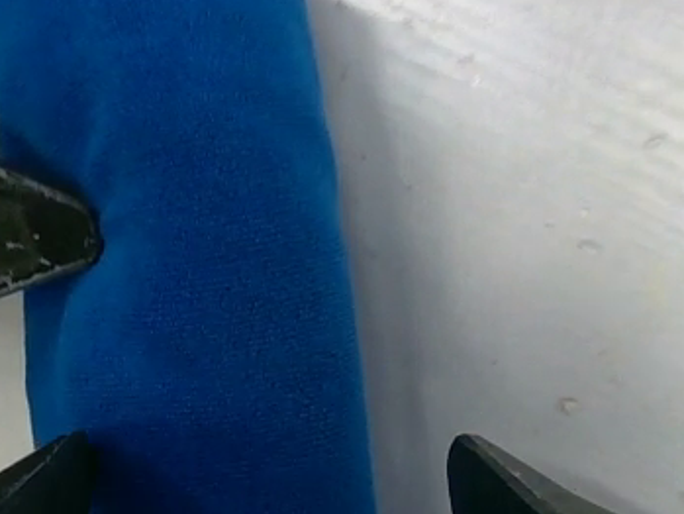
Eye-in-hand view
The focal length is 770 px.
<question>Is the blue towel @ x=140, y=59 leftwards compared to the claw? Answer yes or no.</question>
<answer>yes</answer>
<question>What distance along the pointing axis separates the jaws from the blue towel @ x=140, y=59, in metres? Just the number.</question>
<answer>0.056</answer>
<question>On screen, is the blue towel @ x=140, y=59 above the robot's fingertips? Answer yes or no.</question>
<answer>yes</answer>
